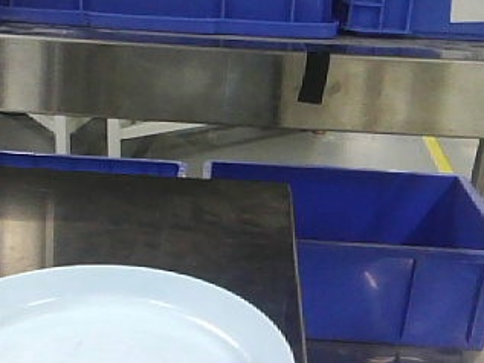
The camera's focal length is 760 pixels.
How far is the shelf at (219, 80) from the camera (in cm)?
58.5
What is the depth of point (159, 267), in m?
0.474
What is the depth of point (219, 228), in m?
0.532
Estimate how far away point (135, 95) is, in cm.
59.5
